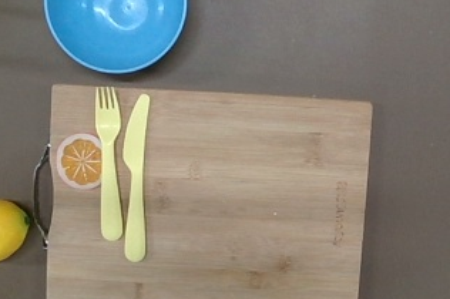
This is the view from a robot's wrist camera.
- Is the orange at [79, 158]'s width under 28 millimeters? (Y/N)
- N
- Between the orange at [79, 158] and the wooden cutting board at [255, 180], how far is it? Answer in mm.
- About 182 millimeters.
- Give me the range from the camera to the wooden cutting board. Answer in mm.
- I'd say 571 millimeters.
- how far away is the orange at [79, 158] from the camera in this shot
Answer in mm.
- I'd estimate 564 millimeters.
